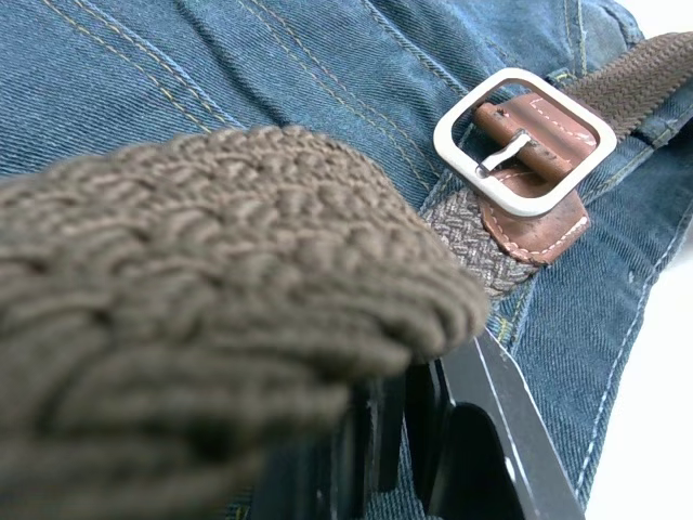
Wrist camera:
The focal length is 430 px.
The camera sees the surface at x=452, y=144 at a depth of 123mm.
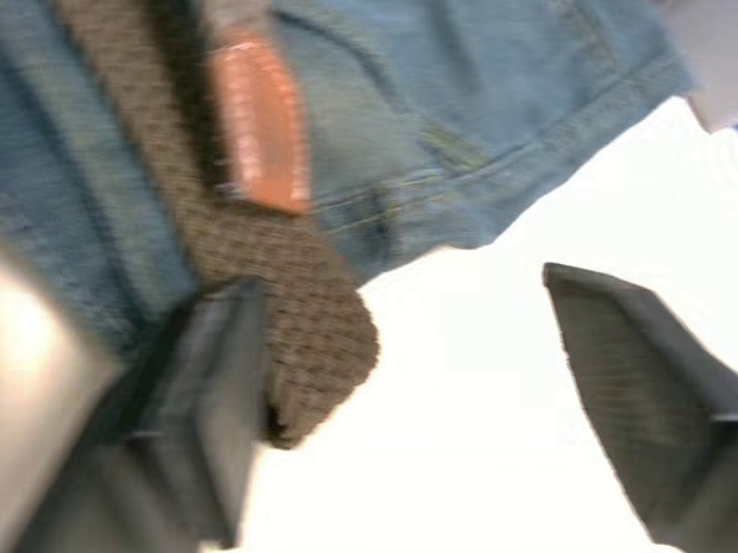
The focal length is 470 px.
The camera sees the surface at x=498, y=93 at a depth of 205mm.
